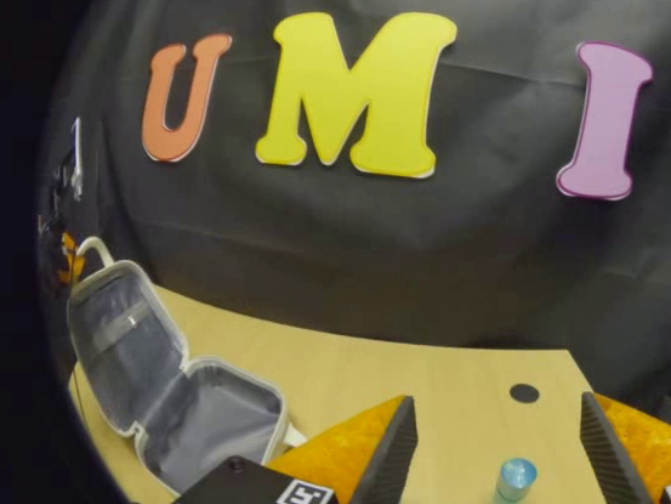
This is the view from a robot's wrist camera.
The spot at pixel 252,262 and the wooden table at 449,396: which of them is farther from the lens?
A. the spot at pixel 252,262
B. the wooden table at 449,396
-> A
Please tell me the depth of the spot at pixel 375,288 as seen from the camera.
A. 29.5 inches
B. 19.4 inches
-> A
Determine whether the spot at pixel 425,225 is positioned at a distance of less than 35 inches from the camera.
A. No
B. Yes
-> B
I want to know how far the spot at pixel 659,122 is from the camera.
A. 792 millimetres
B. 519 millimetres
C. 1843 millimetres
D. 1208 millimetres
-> B
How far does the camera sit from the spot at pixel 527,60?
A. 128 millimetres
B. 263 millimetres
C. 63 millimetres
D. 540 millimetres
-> D
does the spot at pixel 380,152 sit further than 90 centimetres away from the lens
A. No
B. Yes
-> A
